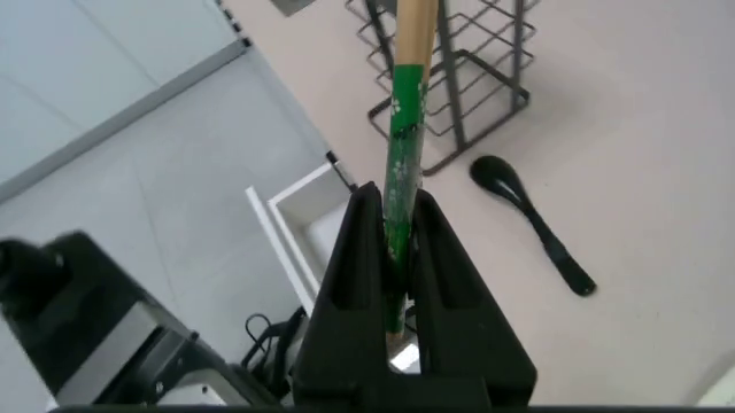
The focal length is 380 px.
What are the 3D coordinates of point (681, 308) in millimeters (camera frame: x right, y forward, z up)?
(264, 314, -83)

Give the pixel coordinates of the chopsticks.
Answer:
(409,69)

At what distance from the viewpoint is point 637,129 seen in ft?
1.267

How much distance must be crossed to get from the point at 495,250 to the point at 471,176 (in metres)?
0.082

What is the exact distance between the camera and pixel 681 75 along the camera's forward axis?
1.318ft

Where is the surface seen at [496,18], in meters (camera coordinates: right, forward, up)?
(0.167, 0.478, 0.244)

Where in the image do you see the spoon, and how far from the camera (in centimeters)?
(534, 218), 34.7 centimeters

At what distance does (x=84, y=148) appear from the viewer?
1.837m

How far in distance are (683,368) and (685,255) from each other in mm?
96

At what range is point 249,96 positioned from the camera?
1550 mm

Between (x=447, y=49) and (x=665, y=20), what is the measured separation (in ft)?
1.125

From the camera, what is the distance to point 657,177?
0.362 meters

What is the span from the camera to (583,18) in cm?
45.9

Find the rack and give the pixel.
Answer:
[461, 69]

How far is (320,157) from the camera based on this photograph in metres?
1.343

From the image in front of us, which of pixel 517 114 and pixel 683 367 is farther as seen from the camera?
pixel 517 114

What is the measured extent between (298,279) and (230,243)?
0.816m

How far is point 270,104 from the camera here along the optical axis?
149.7 cm

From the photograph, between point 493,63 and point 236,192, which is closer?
point 493,63
